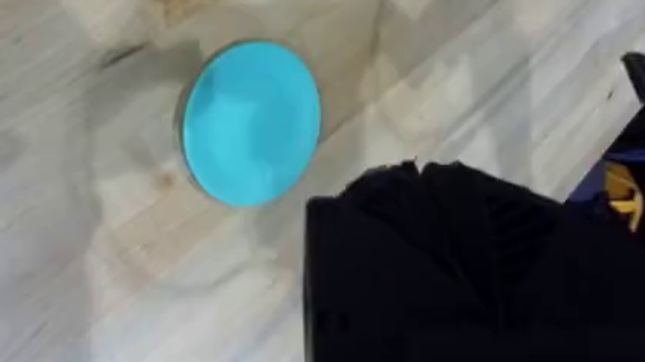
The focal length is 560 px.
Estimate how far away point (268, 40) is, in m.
0.390
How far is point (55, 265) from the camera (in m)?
0.322
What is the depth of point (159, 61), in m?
0.342
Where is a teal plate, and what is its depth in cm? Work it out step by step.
Location: (251, 118)
Edge pixels: (250, 42), (250, 205)
Size in pixels = 205 - 42 = 163 px
Real size ≈ 11.5 cm
Distance = focal length × real size / size in pixels = 560 × 11.5 / 163 = 39.5 cm
